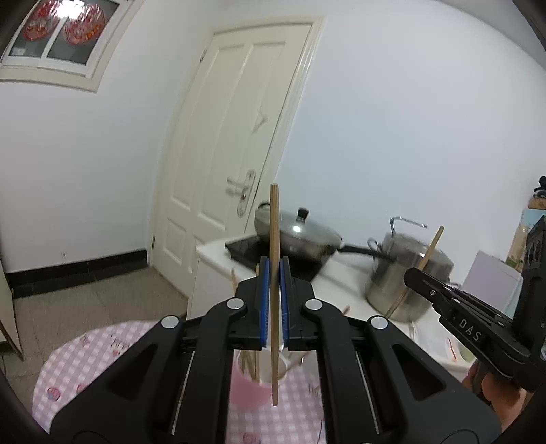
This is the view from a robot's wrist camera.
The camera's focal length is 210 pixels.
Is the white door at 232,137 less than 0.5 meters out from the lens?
no
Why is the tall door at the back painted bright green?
It isn't green; it's white
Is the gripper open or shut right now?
It looks closed, on a stick
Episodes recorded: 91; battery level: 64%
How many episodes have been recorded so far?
91 episodes
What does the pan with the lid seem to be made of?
The pan seems to be made of metal, with a lid that looks like glass.
